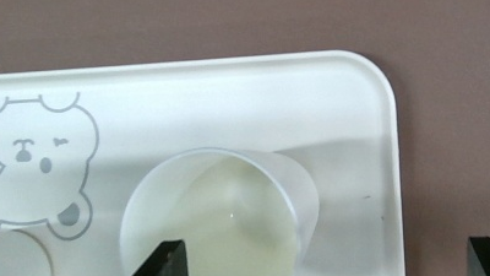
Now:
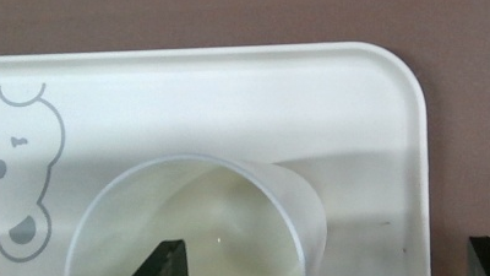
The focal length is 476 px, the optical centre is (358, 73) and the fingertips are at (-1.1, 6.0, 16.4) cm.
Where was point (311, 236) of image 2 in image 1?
[305, 210]
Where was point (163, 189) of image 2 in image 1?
[187, 176]
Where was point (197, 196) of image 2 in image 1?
[215, 180]
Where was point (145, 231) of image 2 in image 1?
[175, 208]
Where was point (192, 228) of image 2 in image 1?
[211, 207]
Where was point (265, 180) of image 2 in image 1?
[267, 166]
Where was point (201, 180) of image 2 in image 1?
[217, 167]
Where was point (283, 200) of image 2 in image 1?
[283, 181]
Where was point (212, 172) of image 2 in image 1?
[225, 160]
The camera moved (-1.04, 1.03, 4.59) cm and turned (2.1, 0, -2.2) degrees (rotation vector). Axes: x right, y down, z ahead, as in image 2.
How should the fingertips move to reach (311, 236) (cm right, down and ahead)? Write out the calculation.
In image 1: (305, 210)
Lens distortion: small
With the camera's turn undone = (305, 210) rotated by (-2.1, 0, 2.2) degrees = (299, 227)
Shift in x = 299 - 311 = -12 px
Pixels from centre = 299 - 358 = -59 px
Depth = (focal length * move right - pixels from centre * move ahead) / shift = (476 * (-1.04) - (-59) * 4.59) / (-12) = (-495.04 - (-270.81)) / (-12) = -224.23 / (-12) = 18.7 cm
Right of the camera = (x - centre x) * depth / focal length = (311 - 358) * 18.7 / 476 = -1.8 cm
Down from the camera = (y - centre y) * depth / focal length = (236 - 73) * 18.7 / 476 = 6.4 cm
Offset = (right, down, depth) - fingertips = (-1.8, 6.4, 18.7) - (-1.1, 6.0, 16.4) = (-0.7, 0.4, 2.3) cm
Would the fingertips close on that exact spot? no
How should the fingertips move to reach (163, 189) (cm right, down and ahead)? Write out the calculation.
In image 1: (187, 176)
Lens distortion: small
With the camera's turn undone = (187, 176) rotated by (-2.1, 0, 2.2) degrees = (181, 188)
Shift in x = 181 - 163 = 18 px
Pixels from centre = 181 - 358 = -177 px
Depth = (focal length * move right - pixels from centre * move ahead) / shift = (476 * (-1.04) - (-177) * 4.59) / 18 = (-495.04 - (-812.43)) / 18 = 317.39 / 18 = 17.6 cm
Right of the camera = (x - centre x) * depth / focal length = (163 - 358) * 17.6 / 476 = -7.2 cm
Down from the camera = (y - centre y) * depth / focal length = (189 - 73) * 17.6 / 476 = 4.3 cm
Offset = (right, down, depth) - fingertips = (-7.2, 4.3, 17.6) - (-1.1, 6.0, 16.4) = (-6.1, -1.7, 1.2) cm
Would the fingertips close on that exact spot? no
